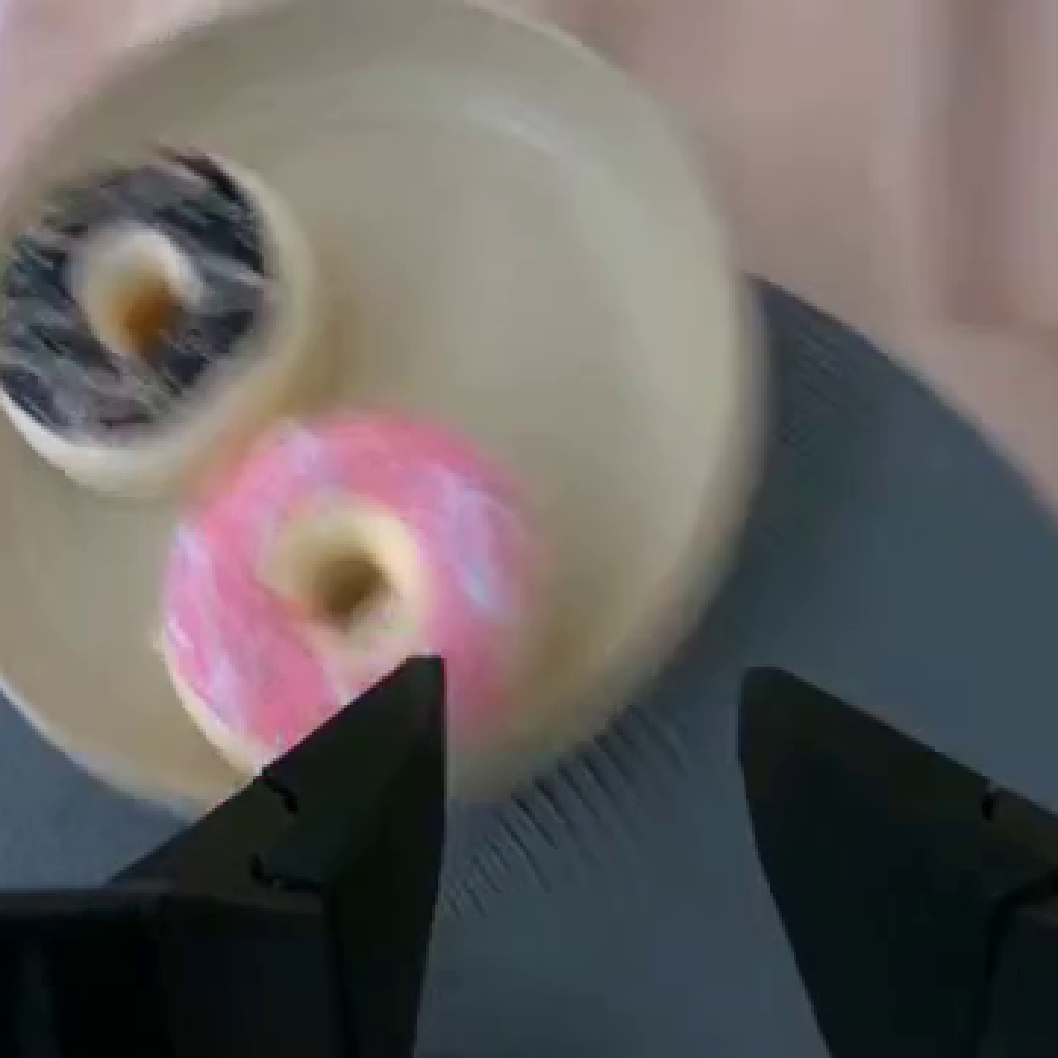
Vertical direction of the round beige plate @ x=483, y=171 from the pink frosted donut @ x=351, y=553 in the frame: up
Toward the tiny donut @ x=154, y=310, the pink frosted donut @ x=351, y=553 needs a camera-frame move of 5 centimetres to the left, 6 centimetres up and 2 centimetres forward.
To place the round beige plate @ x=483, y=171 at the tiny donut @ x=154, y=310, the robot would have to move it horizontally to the left in the image.
